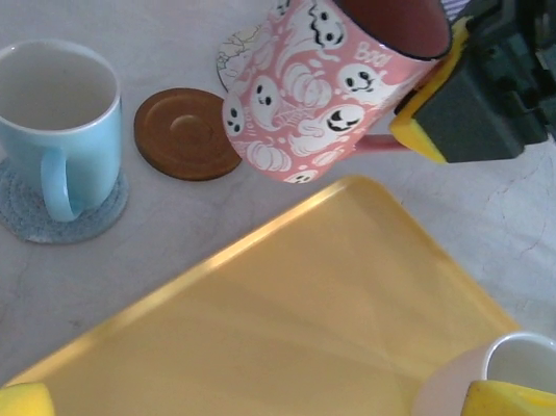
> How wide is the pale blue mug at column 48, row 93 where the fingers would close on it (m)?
Around 0.081m, I'd say.
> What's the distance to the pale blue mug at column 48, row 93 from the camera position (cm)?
Around 29.0cm.
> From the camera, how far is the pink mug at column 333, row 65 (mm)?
Close to 191mm.
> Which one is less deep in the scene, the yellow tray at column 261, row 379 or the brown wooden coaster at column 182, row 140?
The yellow tray sits closer.
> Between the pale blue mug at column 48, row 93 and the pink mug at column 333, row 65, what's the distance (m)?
approx 0.211m
